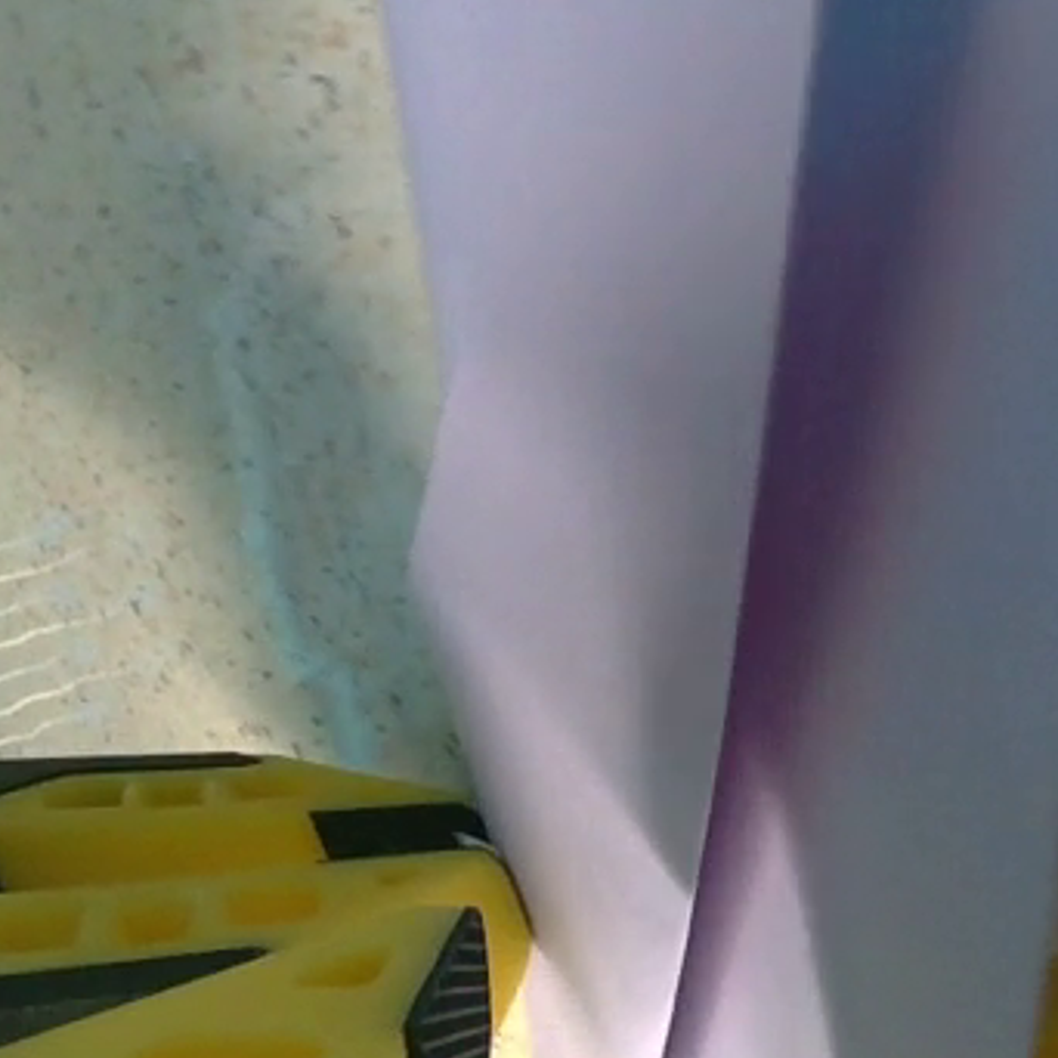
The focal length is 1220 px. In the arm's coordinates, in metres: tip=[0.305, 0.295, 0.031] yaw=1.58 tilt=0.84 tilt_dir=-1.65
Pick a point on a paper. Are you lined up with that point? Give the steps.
Paper: at (1031, 72)
Where the gripper would land, going straight down: (855, 835)
Error right in the picture ≈ 0.012 m
Error up in the picture ≈ 0.064 m
Picture right, in the arm's axes = (cos(yaw), sin(yaw)) = (cos(1.58), sin(1.58)) = (-0.009, 1.000)
Picture up, in the arm's axes = (-sin(yaw), cos(yaw)) = (-1.000, -0.009)
Move = error right * picture right + error up * picture up = 0.012 * (-0.009, 1.000) + 0.064 * (-1.000, -0.009) = (-0.064, 0.011) m
Goal = tip + move = (0.305, 0.295) + (-0.064, 0.011) = (0.241, 0.306) m
Length of the move = sqrt((-0.064)^2 + 0.011^2) = 0.065 m
Lined up (within 0.02 m)? 0.065 >= 0.02, so no
